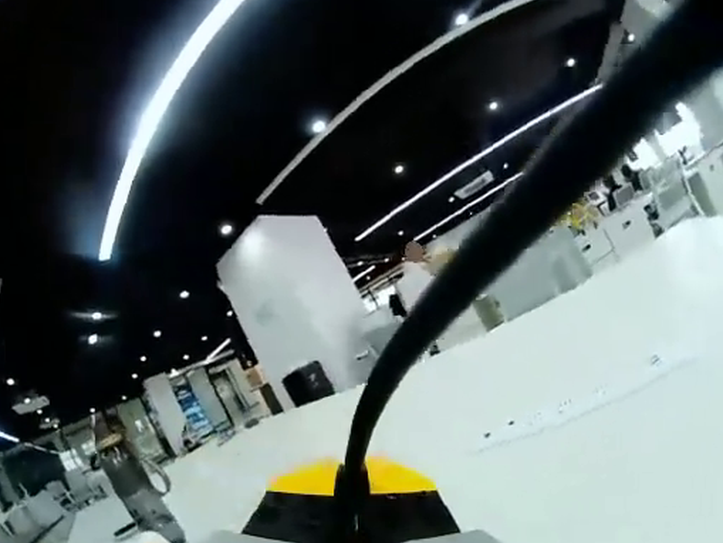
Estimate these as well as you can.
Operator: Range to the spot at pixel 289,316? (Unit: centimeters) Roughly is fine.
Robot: 288 cm
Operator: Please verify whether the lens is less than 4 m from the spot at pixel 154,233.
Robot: yes
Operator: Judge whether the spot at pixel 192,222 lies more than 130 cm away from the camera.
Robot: yes
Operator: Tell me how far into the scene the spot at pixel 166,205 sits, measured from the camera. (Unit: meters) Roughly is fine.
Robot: 2.48 m
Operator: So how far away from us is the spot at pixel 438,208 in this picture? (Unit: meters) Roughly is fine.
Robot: 5.35 m
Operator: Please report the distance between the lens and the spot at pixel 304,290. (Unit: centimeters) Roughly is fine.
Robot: 291 cm
